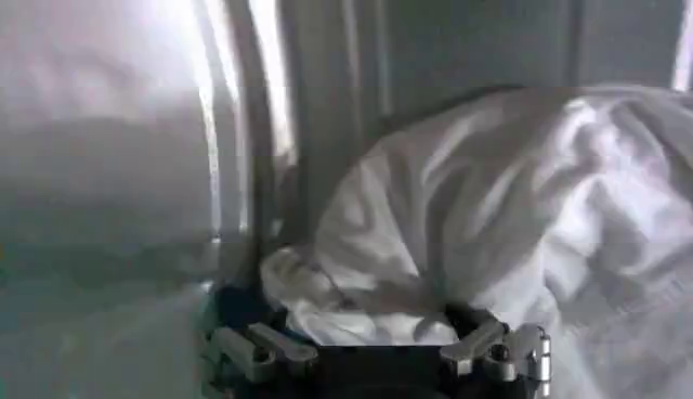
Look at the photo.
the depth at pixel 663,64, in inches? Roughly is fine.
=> about 11 in
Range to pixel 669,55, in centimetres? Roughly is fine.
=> about 28 cm
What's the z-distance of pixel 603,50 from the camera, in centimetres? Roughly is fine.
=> about 28 cm
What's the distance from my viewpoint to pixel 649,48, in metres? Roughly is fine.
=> about 0.28 m
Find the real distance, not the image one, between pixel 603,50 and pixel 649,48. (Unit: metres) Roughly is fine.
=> about 0.03 m
